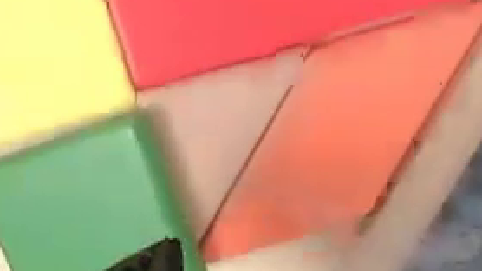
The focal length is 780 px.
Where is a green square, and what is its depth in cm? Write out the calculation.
Position in the image: (84, 209)
Edge pixels: (8, 260), (177, 197)
Size in pixels = sqrt((177 - 8)^2 + (260 - 197)^2) = 180 px
True size ≈ 3.4 cm
Depth = focal length * true size / size in pixels = 780 * 3.4 / 180 = 14.7 cm
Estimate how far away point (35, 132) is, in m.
0.144
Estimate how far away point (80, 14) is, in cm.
14.1
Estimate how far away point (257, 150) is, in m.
0.148
